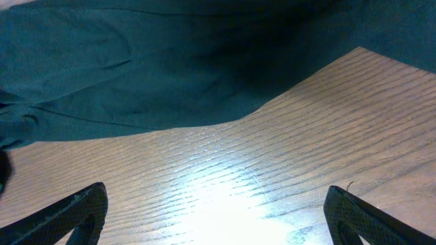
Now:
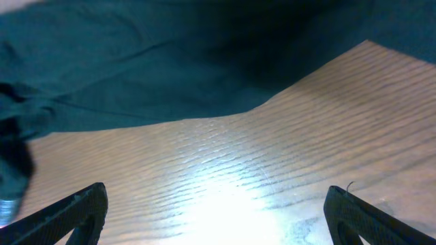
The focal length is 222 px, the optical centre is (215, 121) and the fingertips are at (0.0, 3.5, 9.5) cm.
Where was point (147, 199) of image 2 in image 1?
[138, 210]
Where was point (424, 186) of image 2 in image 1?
[418, 193]
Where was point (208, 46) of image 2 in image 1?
[199, 53]
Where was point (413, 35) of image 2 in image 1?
[405, 40]
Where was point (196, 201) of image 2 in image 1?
[188, 211]
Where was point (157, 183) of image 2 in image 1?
[147, 193]
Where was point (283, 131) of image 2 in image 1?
[277, 139]
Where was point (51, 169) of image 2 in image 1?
[36, 180]
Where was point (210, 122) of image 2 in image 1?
[202, 131]
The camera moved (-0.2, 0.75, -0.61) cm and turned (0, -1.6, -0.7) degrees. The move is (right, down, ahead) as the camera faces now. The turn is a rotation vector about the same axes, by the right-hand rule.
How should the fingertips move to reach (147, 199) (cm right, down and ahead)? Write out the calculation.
Same point in image 1: (138, 210)
Lens distortion: small
With the camera's turn undone = (138, 210) rotated by (0, 1.6, 0.7) degrees = (144, 208)
Disparity in y = 208 - 199 = 9 px, too small to triangulate
Depth by eye ≈ 23.0 cm
Right of the camera = (x - centre x) · depth / focal length = (147 - 215) · 23.0 / 222 = -7.0 cm
Down from the camera = (y - centre y) · depth / focal length = (199 - 121) · 23.0 / 222 = 8.1 cm
From the fingertips = (right, down, depth) - fingertips = (-7.0, 8.1, 23.0) - (0.0, 3.5, 9.5) = (-7.0, 4.6, 13.5) cm
Between the fingers? no
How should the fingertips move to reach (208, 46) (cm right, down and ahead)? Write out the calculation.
Same point in image 1: (199, 53)
Lens distortion: small
With the camera's turn undone = (199, 53) rotated by (0, 1.6, 0.7) degrees = (206, 53)
Disparity in y = 53 - 46 = 7 px, too small to triangulate
Depth by eye ≈ 20.5 cm
Right of the camera = (x - centre x) · depth / focal length = (208 - 215) · 20.5 / 222 = -0.6 cm
Down from the camera = (y - centre y) · depth / focal length = (46 - 121) · 20.5 / 222 = -6.9 cm
From the fingertips = (right, down, depth) - fingertips = (-0.6, -6.9, 20.5) - (0.0, 3.5, 9.5) = (-0.6, -10.4, 11.0) cm
Between the fingers? no
